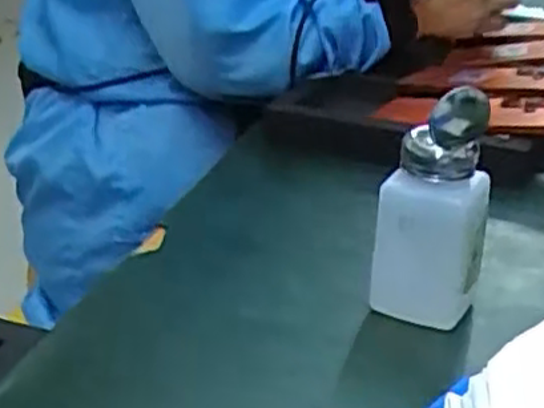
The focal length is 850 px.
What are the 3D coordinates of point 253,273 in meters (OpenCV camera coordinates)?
(-0.011, 0.041, 0.508)

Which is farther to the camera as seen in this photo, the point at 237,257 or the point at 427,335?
the point at 237,257

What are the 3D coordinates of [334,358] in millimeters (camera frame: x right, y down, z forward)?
(32, 79, 434)

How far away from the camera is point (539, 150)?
69.1cm

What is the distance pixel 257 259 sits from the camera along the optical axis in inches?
20.68

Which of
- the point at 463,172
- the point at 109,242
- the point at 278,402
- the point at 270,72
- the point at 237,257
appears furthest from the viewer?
the point at 109,242

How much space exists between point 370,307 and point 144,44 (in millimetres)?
502

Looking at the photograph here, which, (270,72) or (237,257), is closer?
(237,257)

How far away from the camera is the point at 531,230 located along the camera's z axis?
59.1 cm

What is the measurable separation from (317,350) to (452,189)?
108 millimetres

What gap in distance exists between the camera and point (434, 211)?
42.9 centimetres

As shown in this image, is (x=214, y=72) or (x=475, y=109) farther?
(x=214, y=72)

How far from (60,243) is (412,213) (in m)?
0.607

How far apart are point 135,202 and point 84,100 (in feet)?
0.486

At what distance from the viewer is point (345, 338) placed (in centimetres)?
44.3

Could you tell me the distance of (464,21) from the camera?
92.1cm

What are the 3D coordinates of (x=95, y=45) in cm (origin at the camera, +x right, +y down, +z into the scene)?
(-19.3, -17.2, 93.1)

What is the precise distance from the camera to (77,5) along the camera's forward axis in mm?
966

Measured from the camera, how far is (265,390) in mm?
411

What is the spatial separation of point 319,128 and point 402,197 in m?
0.285

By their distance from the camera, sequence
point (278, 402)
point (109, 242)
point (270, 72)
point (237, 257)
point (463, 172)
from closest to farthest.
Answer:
point (278, 402), point (463, 172), point (237, 257), point (270, 72), point (109, 242)

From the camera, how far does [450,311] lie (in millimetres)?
464

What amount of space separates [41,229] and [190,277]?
51.4 cm
